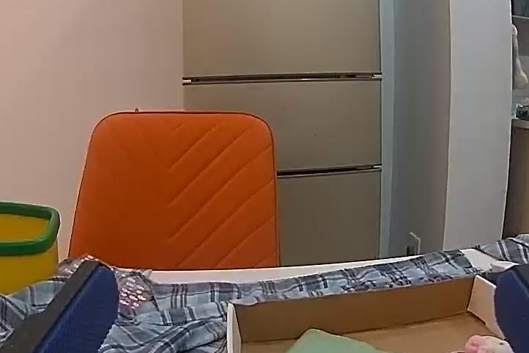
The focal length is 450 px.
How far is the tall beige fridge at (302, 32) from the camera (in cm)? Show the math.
Physical size ≈ 50.8 cm
Opposite edges: (185, 33), (379, 32)
Size in the image = √((379 − 185)² + (33 − 32)²) = 194 px
Distance = focal length × physical size / size in the image = 450 × 50.8 / 194 = 117.8 cm
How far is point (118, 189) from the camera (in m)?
0.723
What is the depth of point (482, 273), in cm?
46.1
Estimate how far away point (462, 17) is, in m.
1.298
